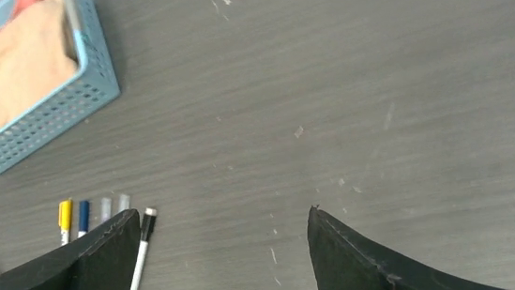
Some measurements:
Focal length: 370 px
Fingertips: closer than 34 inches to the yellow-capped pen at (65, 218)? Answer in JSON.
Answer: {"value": true}
